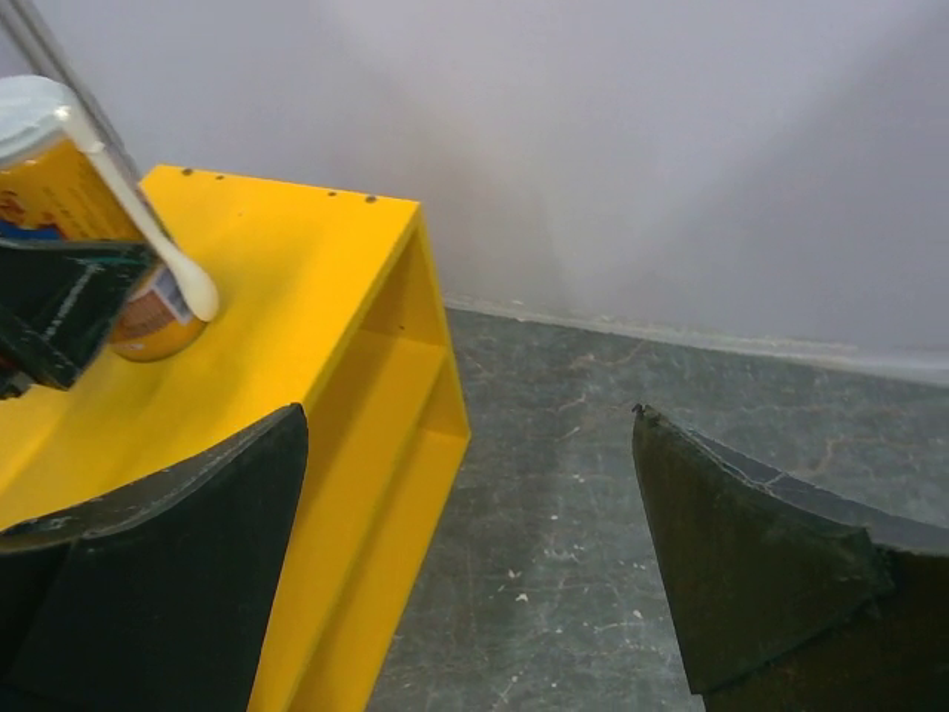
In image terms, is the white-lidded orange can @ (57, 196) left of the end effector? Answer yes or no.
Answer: Yes
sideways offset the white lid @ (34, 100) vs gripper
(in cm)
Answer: left by 19.1
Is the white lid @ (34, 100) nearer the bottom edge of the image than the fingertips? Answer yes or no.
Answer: No
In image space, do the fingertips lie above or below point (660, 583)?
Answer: Above
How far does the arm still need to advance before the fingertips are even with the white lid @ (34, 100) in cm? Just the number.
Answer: 16.7
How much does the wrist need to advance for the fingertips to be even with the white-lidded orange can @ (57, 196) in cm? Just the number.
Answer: 13.8
